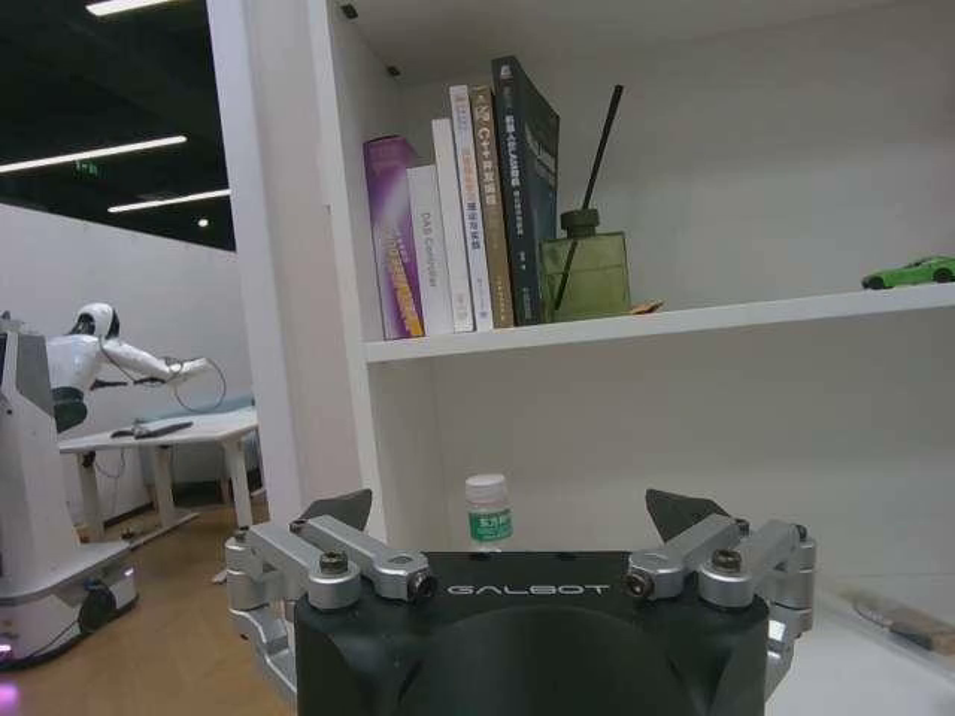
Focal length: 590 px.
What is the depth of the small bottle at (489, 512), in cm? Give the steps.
Actual size ~ 3.8 cm
Endpoints: (469, 515), (509, 510)
Apparent size = sqrt((509 - 469)**2 + (515 - 510)**2) = 40 px
Depth = focal length * actual size / apparent size = 590 * 3.8 / 40 = 56.0 cm
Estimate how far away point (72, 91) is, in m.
5.513
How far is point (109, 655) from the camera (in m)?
2.230
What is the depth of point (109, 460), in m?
3.869
